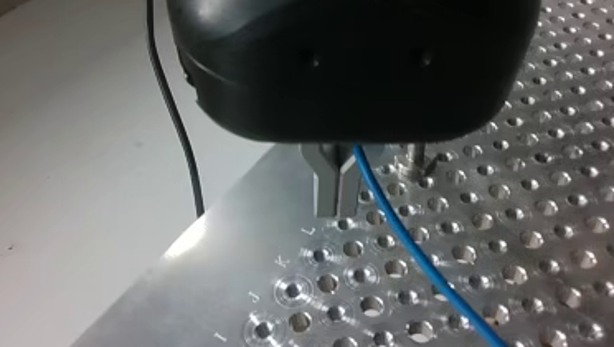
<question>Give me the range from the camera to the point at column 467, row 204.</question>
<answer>Roughly 22.4 centimetres.</answer>
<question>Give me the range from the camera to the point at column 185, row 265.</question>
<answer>Roughly 21.6 centimetres.</answer>
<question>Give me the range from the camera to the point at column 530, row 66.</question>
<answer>Roughly 29.4 centimetres.</answer>
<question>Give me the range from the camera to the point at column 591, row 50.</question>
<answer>Roughly 29.6 centimetres.</answer>
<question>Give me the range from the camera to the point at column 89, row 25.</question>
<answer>Roughly 193.3 centimetres.</answer>
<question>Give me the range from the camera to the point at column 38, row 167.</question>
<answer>Roughly 134.6 centimetres.</answer>
